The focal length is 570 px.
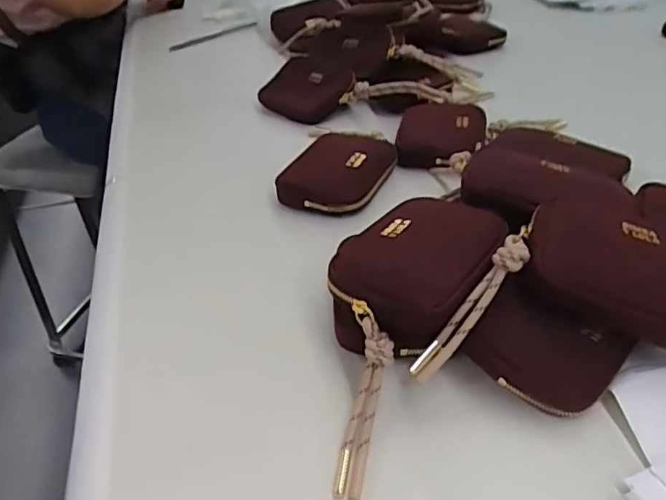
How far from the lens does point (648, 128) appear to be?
2.685 feet

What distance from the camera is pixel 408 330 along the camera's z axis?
0.330 meters

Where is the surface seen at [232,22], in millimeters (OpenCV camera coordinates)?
(-173, -392, 991)

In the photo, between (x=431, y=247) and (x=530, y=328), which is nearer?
(x=530, y=328)

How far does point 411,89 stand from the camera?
24.38 inches

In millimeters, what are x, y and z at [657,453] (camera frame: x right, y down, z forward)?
(156, 97, 275)

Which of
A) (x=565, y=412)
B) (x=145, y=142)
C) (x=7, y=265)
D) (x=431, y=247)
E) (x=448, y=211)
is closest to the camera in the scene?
(x=565, y=412)

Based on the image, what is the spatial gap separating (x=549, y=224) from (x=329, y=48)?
523mm

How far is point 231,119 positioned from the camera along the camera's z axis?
0.746m

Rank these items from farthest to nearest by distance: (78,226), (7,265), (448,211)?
(78,226), (7,265), (448,211)

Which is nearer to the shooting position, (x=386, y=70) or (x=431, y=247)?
(x=431, y=247)

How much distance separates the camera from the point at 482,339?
316 millimetres

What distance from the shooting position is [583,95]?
32.92 inches

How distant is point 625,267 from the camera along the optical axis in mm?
322

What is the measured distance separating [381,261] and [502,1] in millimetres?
798

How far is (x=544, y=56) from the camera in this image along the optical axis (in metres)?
0.824

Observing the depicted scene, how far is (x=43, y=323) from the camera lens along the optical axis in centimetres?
133.9

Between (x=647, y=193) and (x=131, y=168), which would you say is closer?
(x=647, y=193)

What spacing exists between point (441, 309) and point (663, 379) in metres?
0.124

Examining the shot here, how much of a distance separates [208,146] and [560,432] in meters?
0.628

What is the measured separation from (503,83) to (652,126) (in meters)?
0.219

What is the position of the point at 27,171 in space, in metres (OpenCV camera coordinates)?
(-0.600, -0.153, 1.124)

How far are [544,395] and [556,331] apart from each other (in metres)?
0.036
